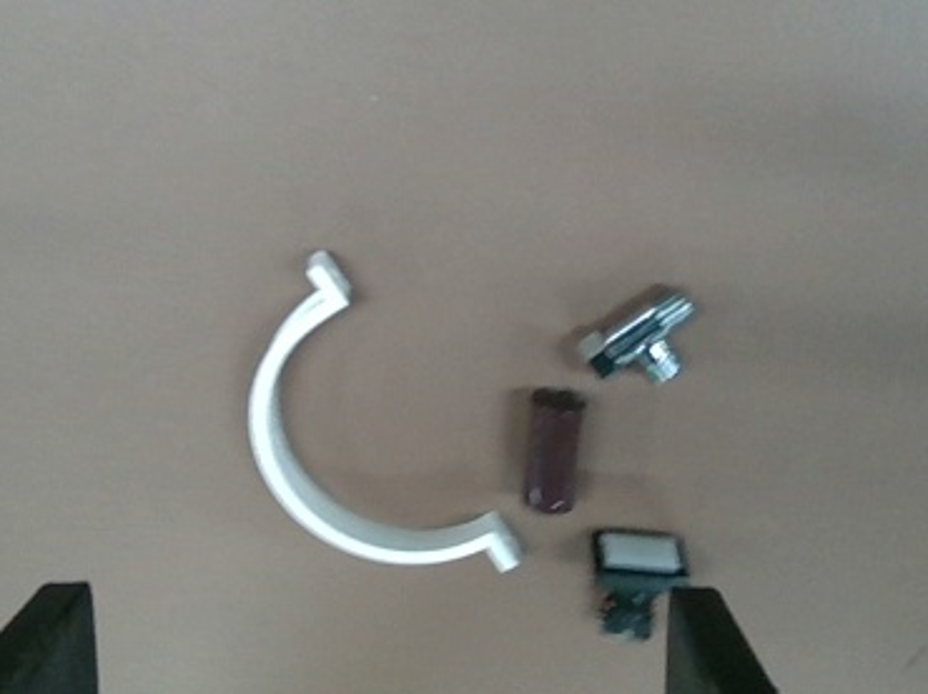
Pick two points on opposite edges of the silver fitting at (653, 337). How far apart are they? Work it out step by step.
Actual span ≈ 5.8 cm
Endpoints: (603, 376), (694, 306)
Span in the image = √((694 − 603)² + (376 − 306)²) = 115 px
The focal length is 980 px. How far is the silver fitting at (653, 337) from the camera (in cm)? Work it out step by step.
Distance = focal length × actual span ÷ span in the image = 980 × 5.8 ÷ 115 = 49.4 cm
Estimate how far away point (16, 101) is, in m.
0.49
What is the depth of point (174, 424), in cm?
53.8
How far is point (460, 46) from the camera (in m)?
0.47
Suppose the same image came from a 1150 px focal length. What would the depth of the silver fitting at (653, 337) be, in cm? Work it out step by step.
Distance = focal length × actual span ÷ span in the image = 1150 × 5.8 ÷ 115 = 58.0 cm
